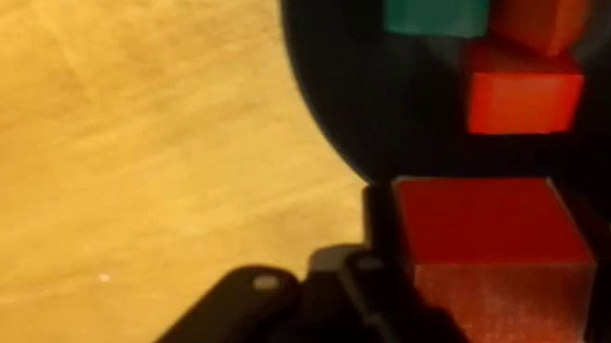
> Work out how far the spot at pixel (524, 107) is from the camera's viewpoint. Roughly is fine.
10 inches
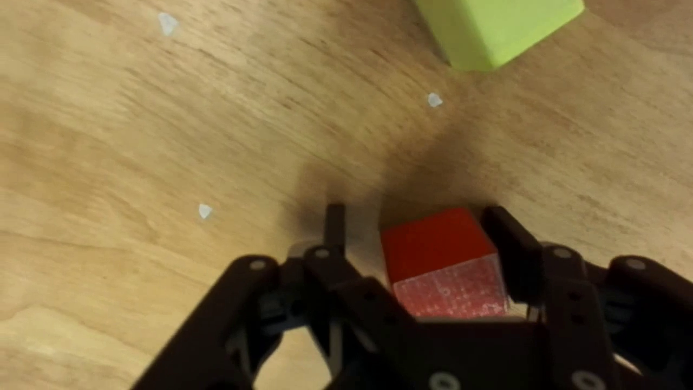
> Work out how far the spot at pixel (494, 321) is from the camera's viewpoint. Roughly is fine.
4 inches
